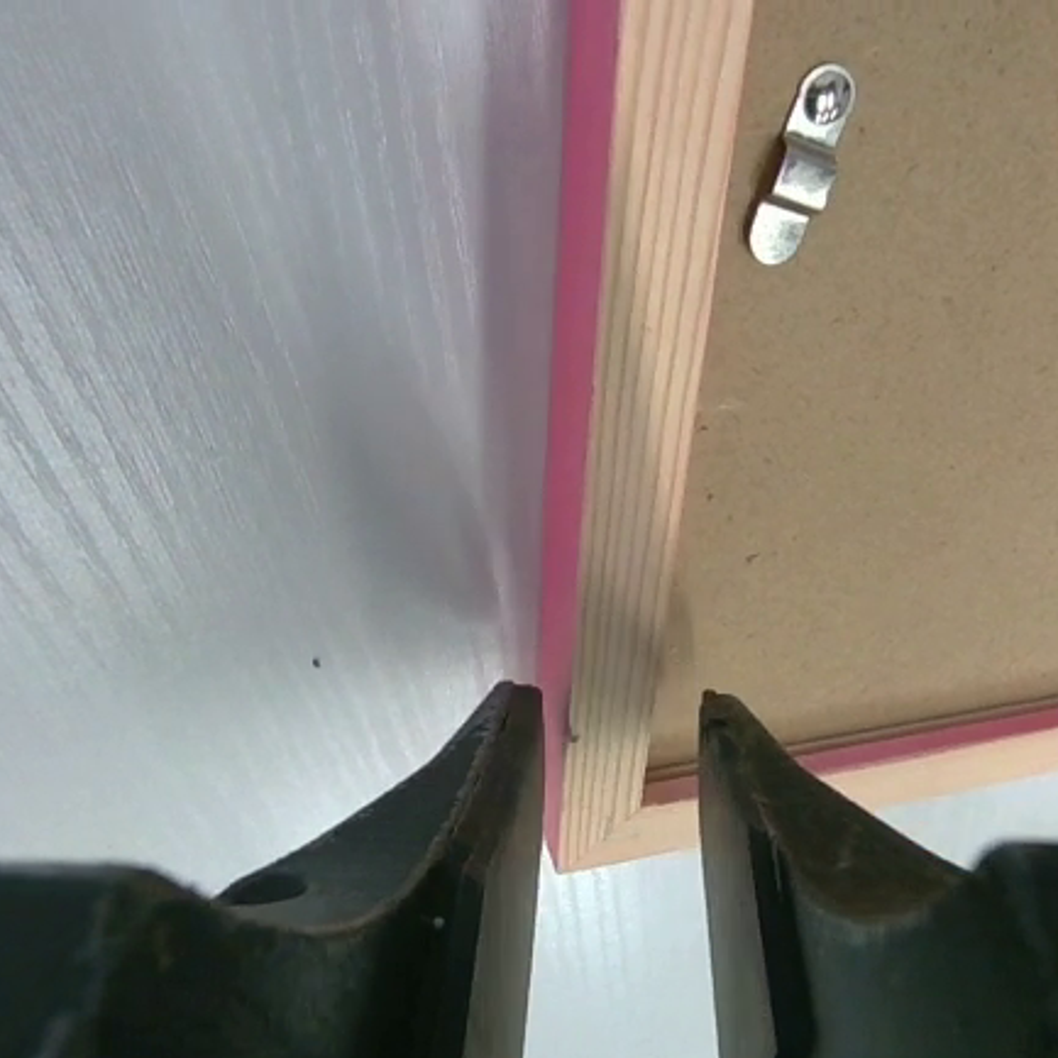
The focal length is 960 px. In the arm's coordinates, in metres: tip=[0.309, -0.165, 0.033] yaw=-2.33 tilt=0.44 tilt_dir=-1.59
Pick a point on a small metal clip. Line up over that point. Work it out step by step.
Small metal clip: at (827, 96)
Going straight down, the gripper lands at: (621, 709)
Offset right in the picture ≈ 0.026 m
Offset up in the picture ≈ 0.084 m
Picture right, in the arm's axes = (cos(yaw), sin(yaw)) = (cos(-2.33), sin(-2.33)) = (-0.688, -0.725)
Picture up, in the arm's axes = (-sin(yaw), cos(yaw)) = (0.725, -0.688)
Move = offset right · picture right + offset up · picture up = 0.026 · (-0.688, -0.725) + 0.084 · (0.725, -0.688) = (0.043, -0.077) m
New position = tip + move = (0.309, -0.165) + (0.043, -0.077) = (0.352, -0.242) m
Length of the move = √(0.043² + (-0.077)²) = 0.088 m
Lined up to begin with (within 0.02 m)? 0.088 ≥ 0.02, so no
